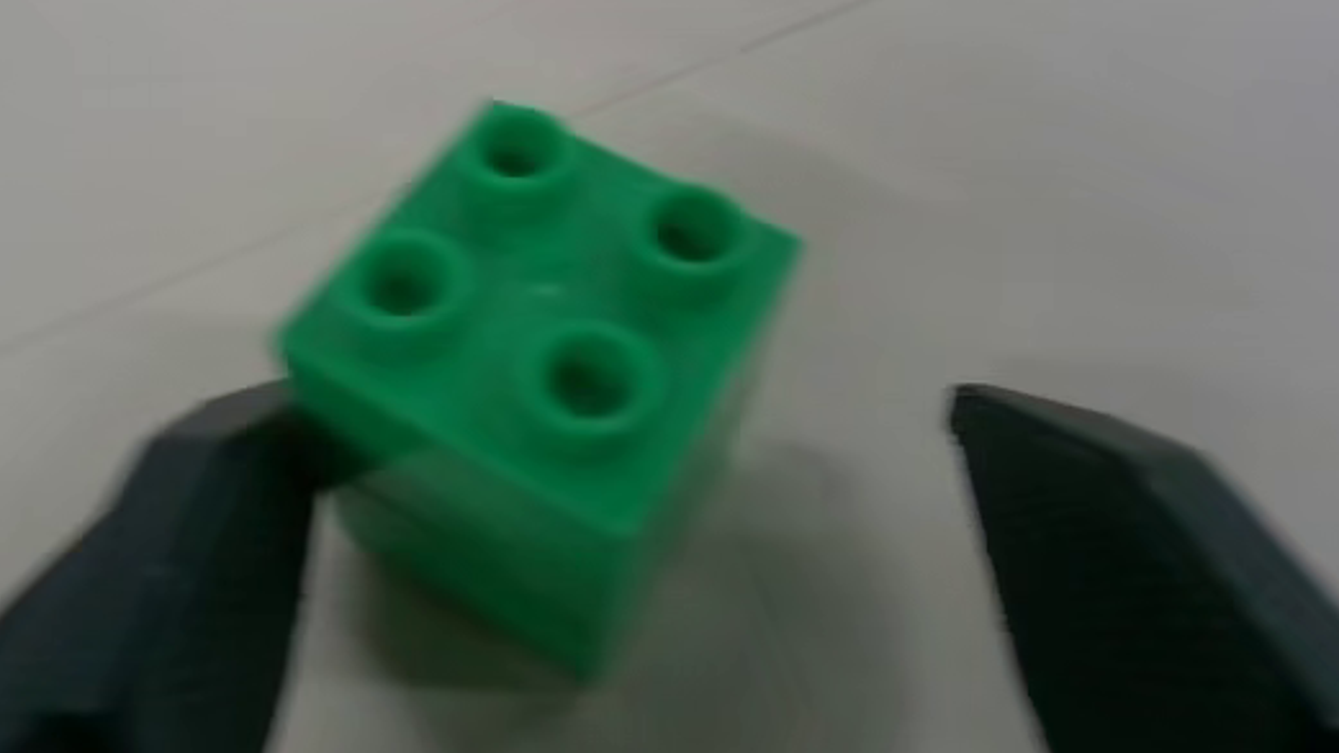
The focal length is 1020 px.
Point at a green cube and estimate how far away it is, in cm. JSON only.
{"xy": [533, 348], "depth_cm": 7.9}
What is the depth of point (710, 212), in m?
0.09
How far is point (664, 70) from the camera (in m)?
0.15
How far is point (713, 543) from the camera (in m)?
0.11
